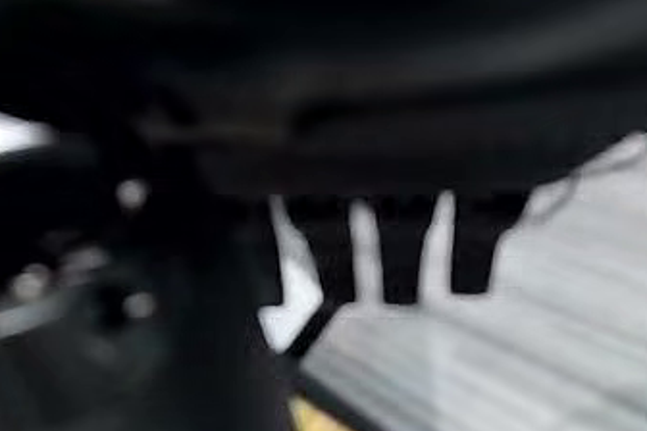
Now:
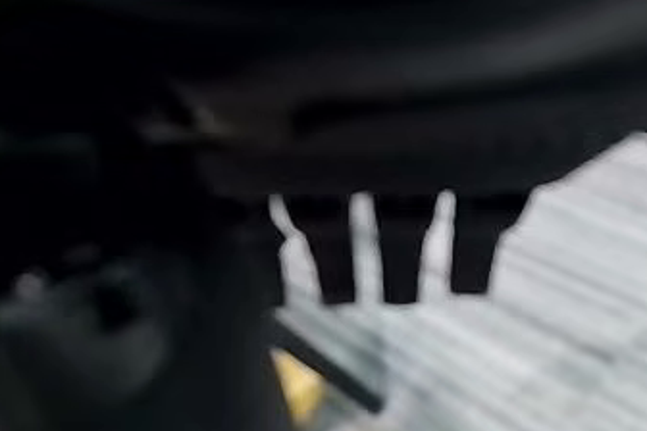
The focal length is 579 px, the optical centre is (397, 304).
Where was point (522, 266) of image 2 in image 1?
[577, 331]
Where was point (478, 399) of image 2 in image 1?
out of view
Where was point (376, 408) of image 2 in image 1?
out of view
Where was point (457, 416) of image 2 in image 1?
out of view
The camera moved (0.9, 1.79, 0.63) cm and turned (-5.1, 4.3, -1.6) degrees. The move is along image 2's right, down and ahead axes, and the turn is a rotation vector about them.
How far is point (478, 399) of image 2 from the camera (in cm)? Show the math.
Match in image 1: out of view, so can't triangulate
Estimated depth ≈ 64.1 cm
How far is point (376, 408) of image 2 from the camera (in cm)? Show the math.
Match in image 1: out of view, so can't triangulate
Estimated depth ≈ 68.8 cm
